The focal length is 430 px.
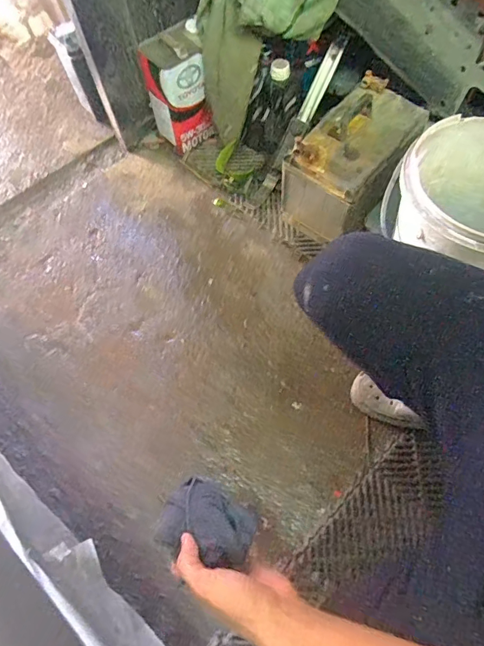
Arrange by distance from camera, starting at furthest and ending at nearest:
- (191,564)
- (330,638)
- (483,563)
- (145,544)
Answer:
(145,544) > (483,563) > (191,564) > (330,638)

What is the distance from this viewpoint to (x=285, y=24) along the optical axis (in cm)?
81.6

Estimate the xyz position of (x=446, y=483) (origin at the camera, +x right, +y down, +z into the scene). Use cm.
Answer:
(36.0, 27.9, 73.5)

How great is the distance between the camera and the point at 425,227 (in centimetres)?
64.6

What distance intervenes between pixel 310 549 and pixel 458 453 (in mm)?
309

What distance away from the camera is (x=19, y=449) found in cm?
83.9

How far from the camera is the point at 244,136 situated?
1037mm

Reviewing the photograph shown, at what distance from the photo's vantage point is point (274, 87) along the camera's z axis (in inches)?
36.58

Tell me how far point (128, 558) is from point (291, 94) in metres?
0.991

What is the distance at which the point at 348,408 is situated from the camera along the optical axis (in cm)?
83.3

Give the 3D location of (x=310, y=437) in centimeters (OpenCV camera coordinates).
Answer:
(13.3, 21.7, 82.2)

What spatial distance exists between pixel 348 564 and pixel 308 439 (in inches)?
8.44

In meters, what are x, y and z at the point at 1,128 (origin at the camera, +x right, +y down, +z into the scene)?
(-0.611, -0.501, 1.165)

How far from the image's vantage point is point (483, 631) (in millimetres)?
606

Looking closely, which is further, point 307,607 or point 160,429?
point 160,429

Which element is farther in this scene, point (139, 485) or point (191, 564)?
point (139, 485)

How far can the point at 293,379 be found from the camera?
2.860 feet

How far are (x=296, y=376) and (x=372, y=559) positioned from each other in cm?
34.4

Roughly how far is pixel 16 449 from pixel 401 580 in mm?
705

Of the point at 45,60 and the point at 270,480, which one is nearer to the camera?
the point at 270,480

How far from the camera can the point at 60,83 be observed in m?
1.215

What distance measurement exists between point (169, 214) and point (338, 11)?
544 mm

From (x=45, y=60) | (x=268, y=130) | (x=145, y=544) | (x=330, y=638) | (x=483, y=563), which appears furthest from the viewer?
(x=45, y=60)
